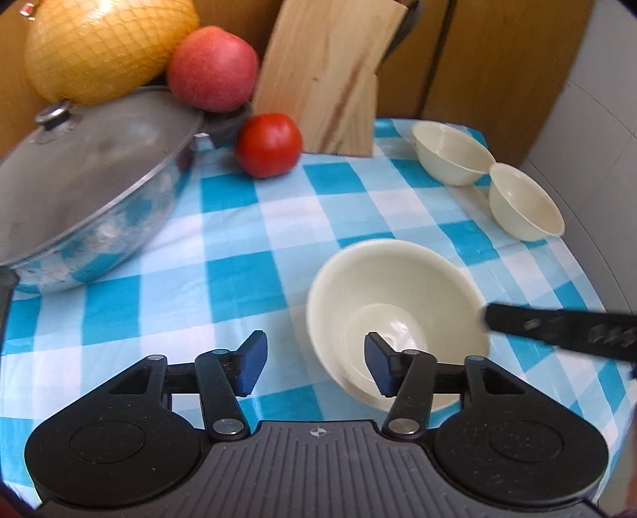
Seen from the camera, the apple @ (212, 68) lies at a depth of 18 centimeters.
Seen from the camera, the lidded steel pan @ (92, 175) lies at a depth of 21 centimeters.
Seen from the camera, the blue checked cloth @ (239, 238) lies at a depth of 24 centimeters.
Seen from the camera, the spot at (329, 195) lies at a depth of 29 centimeters.
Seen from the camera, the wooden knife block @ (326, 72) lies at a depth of 25 centimeters.
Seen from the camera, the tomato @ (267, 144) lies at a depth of 26 centimeters.
